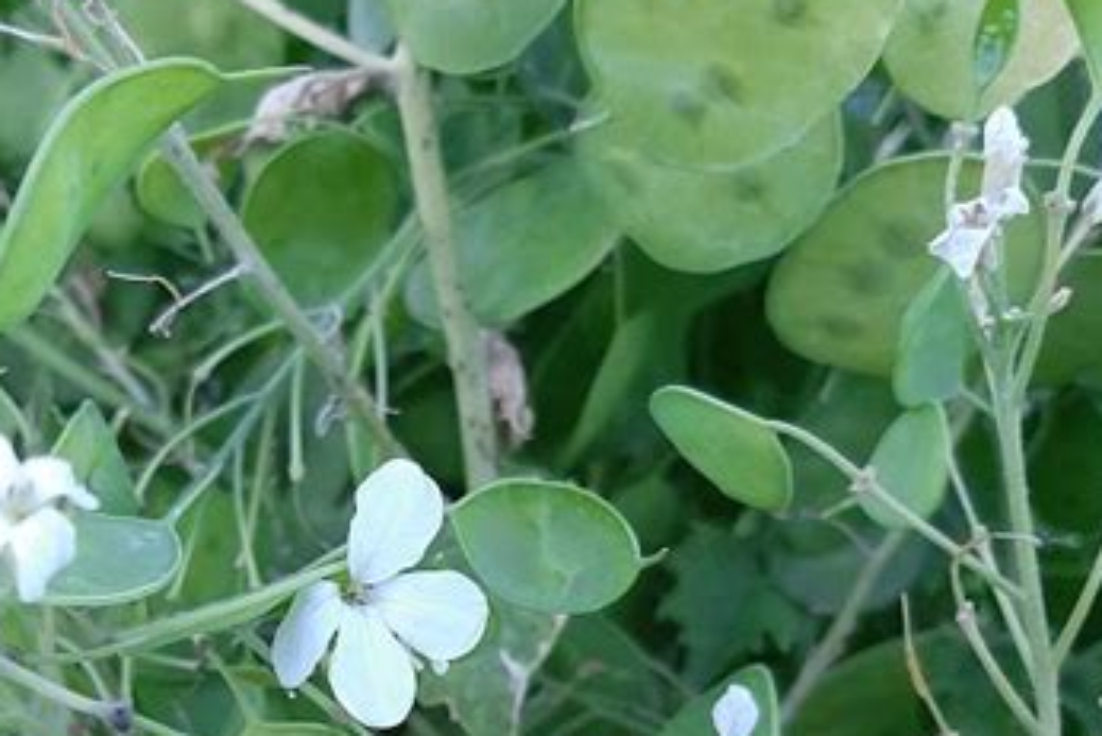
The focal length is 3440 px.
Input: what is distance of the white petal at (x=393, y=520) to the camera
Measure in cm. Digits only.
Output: 42.7
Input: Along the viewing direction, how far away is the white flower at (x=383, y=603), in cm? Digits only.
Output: 43.5
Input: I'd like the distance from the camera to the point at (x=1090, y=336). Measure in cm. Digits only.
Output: 52.4
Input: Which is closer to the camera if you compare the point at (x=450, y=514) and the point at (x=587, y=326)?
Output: point at (x=450, y=514)
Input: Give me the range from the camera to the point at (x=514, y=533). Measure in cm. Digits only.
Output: 43.8
